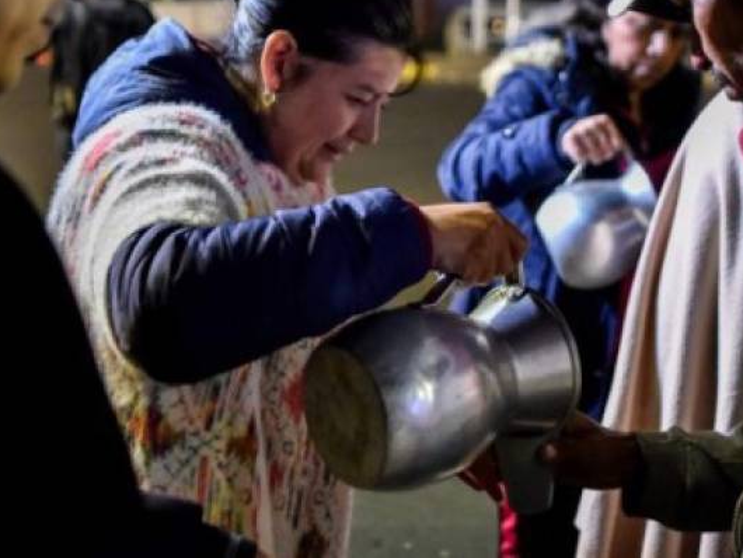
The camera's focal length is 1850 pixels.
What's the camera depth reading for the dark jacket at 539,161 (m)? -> 2.31 m
